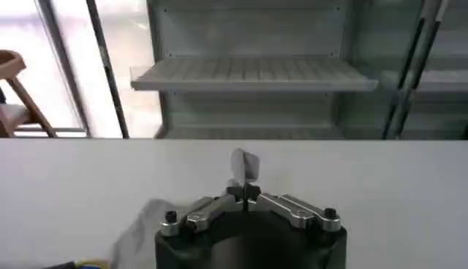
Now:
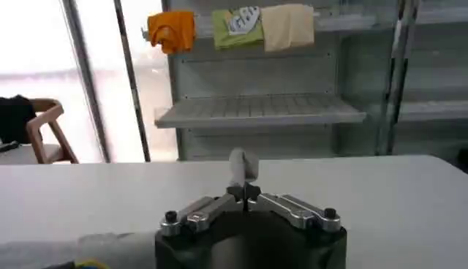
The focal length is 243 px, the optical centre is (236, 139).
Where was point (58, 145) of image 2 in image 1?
[22, 106]
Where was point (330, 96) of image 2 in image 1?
[336, 60]
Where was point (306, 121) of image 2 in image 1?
[309, 88]
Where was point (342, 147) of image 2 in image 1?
[345, 117]
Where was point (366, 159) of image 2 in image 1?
[398, 146]
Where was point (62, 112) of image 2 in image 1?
[23, 66]
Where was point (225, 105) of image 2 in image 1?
[215, 66]
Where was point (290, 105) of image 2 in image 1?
[290, 68]
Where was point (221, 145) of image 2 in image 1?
[210, 112]
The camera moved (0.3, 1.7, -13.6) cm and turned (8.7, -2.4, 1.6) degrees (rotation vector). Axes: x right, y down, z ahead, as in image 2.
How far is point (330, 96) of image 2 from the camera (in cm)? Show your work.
Match in image 1: (336, 60)
Lens distortion: small
With the camera's turn undone = (336, 60) rotated by (-8.7, 2.4, -1.6) degrees = (342, 95)
Shift in x = 342 - 330 = 12 px
Pixels from centre = 342 - 236 = 106 px
Depth = (focal length * move right - pixels from centre * move ahead) / shift = (243 * 0.3 - 106 * (-13.6)) / 12 = (72.9 - (-1441.6)) / 12 = 1514.5 / 12 = 126.2 cm
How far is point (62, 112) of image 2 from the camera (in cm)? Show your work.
Match in image 1: (23, 66)
Lens distortion: small
With the camera's turn undone = (23, 66) rotated by (-8.7, 2.4, -1.6) degrees = (45, 112)
Shift in x = 45 - 62 = -17 px
Pixels from centre = 45 - 236 = -191 px
Depth = (focal length * move right - pixels from centre * move ahead) / shift = (243 * 0.3 - (-191) * (-13.6)) / (-17) = (72.9 - 2597.6) / (-17) = -2524.7 / (-17) = 148.5 cm
